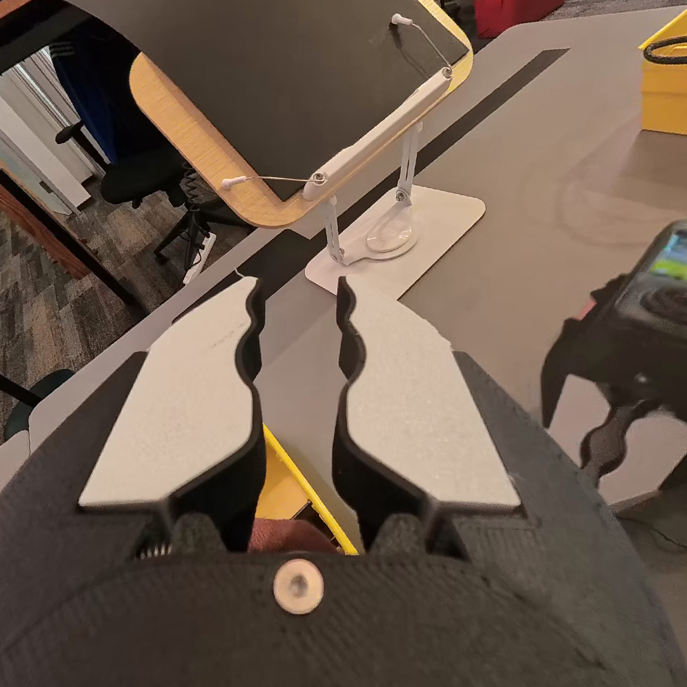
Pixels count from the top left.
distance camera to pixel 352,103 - 39.7 centimeters
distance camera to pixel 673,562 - 28.5 centimeters
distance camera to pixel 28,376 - 195.6 centimeters
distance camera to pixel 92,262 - 175.8 centimeters
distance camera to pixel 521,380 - 38.4 centimeters
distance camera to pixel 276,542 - 31.4 centimeters
